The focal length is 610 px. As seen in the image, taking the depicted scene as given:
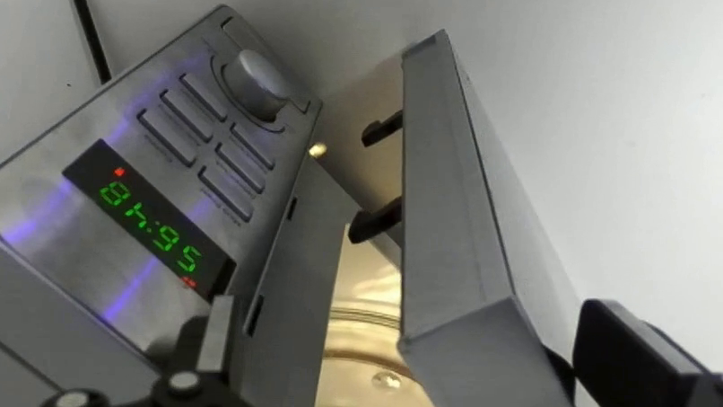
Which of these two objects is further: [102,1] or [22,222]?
[102,1]

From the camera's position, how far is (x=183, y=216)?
181 millimetres

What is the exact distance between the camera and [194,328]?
0.14 meters

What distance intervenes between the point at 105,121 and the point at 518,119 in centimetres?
25.5

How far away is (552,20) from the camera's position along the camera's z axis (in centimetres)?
34.5

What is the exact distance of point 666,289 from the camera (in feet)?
1.37

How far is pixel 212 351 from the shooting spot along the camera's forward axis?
123 millimetres

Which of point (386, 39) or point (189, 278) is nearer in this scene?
point (189, 278)

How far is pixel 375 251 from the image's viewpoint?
36.7 cm

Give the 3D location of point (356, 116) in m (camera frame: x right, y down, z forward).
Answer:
(-0.004, -0.052, 0.374)

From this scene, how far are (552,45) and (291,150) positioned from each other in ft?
0.54

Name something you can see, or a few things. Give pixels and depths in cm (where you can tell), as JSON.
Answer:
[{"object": "control panel", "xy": [151, 190], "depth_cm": 17.5}, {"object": "door", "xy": [465, 218]}]

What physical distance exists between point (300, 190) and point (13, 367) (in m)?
0.20

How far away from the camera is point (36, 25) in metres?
0.36

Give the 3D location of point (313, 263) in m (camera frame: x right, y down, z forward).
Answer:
(-0.023, 0.029, 0.292)

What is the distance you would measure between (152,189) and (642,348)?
132mm

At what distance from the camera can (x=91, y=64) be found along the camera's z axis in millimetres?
365

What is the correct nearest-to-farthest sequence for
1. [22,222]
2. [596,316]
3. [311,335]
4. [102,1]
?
[22,222] < [596,316] < [311,335] < [102,1]
